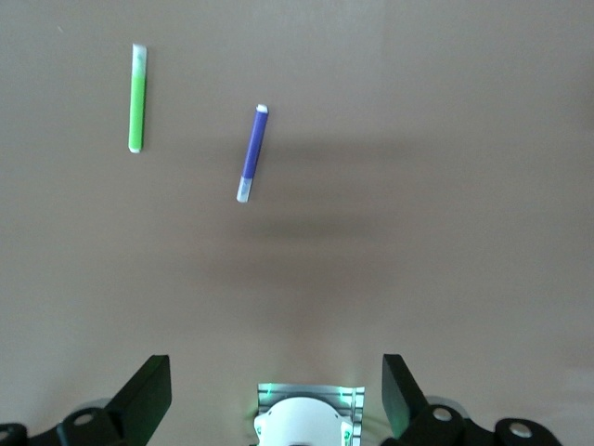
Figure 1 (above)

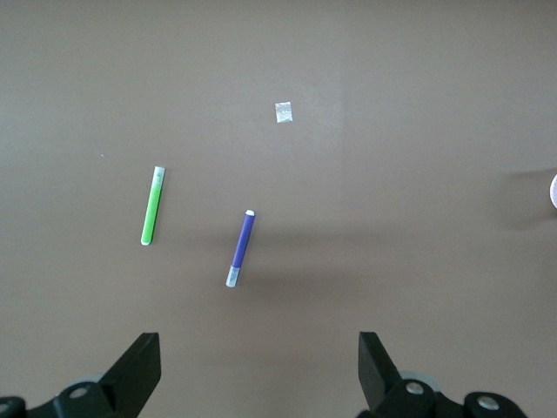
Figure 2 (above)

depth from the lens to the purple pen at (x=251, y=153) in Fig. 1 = 47.6 cm
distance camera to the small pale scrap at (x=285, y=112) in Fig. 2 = 52.6 cm
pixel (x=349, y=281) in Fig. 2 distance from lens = 55.8 cm
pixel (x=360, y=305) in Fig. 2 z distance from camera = 56.3 cm
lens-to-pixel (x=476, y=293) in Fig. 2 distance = 55.2 cm
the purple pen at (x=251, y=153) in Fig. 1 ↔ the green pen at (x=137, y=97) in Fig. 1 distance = 15.9 cm
